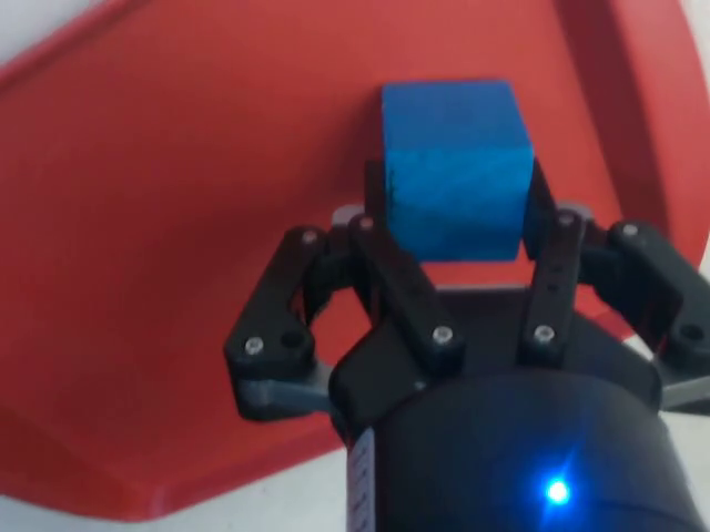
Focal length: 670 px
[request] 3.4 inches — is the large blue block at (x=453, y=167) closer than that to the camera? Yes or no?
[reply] No
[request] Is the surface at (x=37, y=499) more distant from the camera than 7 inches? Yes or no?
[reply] Yes
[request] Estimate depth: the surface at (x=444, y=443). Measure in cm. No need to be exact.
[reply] In this image, the depth of the surface at (x=444, y=443) is roughly 11 centimetres.
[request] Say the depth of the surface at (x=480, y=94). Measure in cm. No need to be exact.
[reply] The camera is separated from the surface at (x=480, y=94) by 24 centimetres.
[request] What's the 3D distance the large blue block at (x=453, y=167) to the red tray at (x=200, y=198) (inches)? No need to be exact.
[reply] Between the large blue block at (x=453, y=167) and the red tray at (x=200, y=198), the distance is 5 inches.
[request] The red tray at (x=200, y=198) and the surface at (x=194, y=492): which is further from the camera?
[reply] From the camera's viewpoint, the farther of the red tray at (x=200, y=198) and the surface at (x=194, y=492) is the surface at (x=194, y=492).
